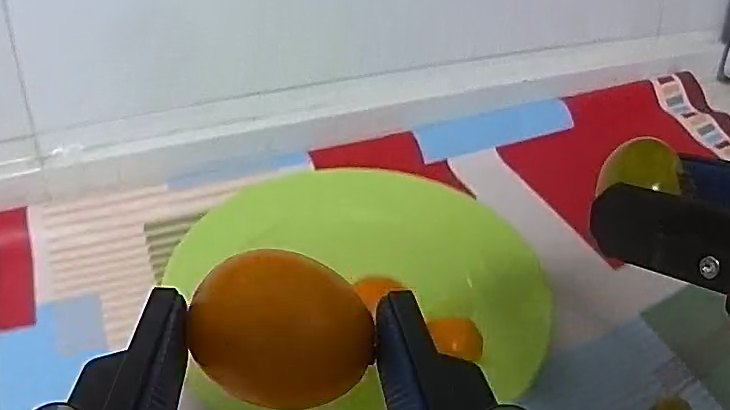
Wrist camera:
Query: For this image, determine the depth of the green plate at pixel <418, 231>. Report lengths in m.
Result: Approx. 0.382 m.
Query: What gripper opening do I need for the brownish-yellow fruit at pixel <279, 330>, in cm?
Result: Approx. 3.6 cm.
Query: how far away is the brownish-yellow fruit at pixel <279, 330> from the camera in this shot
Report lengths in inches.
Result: Approx. 4.2 in.
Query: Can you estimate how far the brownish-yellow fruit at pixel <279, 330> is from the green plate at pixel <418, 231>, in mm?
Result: Approx. 289 mm.
